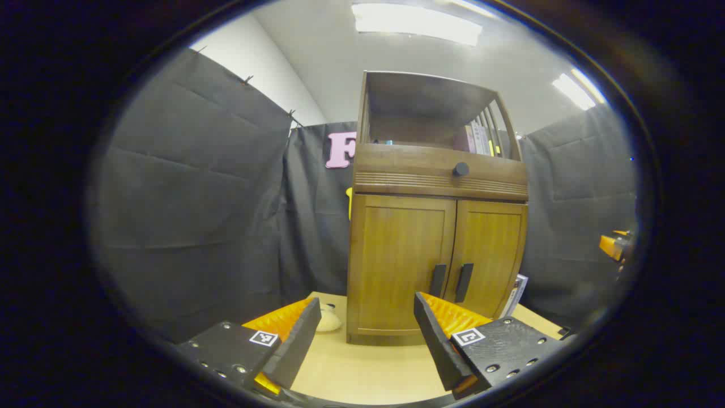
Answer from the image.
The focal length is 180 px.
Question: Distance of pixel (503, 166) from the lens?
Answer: 33.0 cm

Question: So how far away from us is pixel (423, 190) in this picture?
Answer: 37.3 cm

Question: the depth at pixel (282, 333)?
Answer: 6.9 cm

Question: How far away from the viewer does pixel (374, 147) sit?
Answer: 40.4 cm

